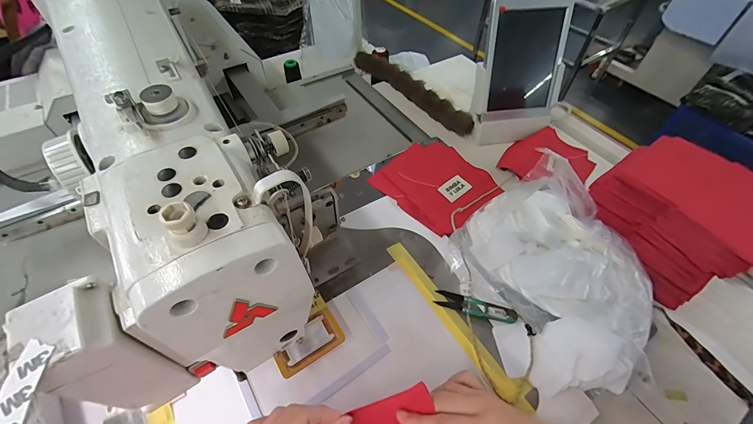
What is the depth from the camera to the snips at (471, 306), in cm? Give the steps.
Edges: (435, 291), (518, 317)
Actual size parallel to the image plane ≈ 11.5 cm
Size in the image = √((518 - 435)² + (317 - 291)²) = 87 px
Focal length ≈ 330 px
Distance from the camera = focal length × actual size / size in the image = 330 × 11.5 / 87 = 43.6 cm
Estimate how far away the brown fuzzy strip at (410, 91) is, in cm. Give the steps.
Edges: (356, 53), (472, 131)
Actual size parallel to the image plane ≈ 31.7 cm
Size in the image = √((472 - 356)² + (131 - 53)²) = 140 px
Distance from the camera = focal length × actual size / size in the image = 330 × 31.7 / 140 = 74.7 cm
